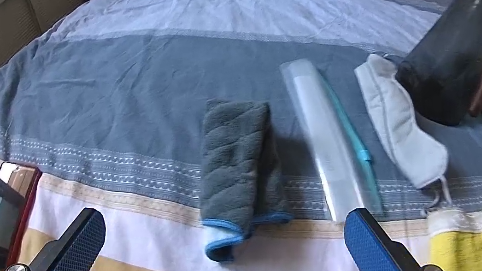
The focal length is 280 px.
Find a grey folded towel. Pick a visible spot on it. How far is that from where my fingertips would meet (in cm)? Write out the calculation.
Where the fingertips would meet: pixel (218, 204), depth ≈ 13.1 cm
Grey folded towel: pixel (240, 155), depth ≈ 26.3 cm
Forward = object depth - fingertip depth = 26.3 - 13.1 = 13.2 cm
Right of the fingertips ≈ 2.0 cm
Down from the fingertips ≈ -1.2 cm
Distance = √(forward² + right² + down²) = √(13.2² + 2.0² + (-1.2)²) = 13.4 cm
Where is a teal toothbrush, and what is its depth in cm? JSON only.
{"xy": [355, 139], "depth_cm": 30.3}
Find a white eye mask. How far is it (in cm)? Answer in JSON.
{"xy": [395, 119], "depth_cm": 27.8}
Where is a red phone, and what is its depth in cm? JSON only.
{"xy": [1, 220], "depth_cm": 24.6}
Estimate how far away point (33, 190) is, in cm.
28.1
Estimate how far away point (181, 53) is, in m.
0.45
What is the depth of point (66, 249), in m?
0.08
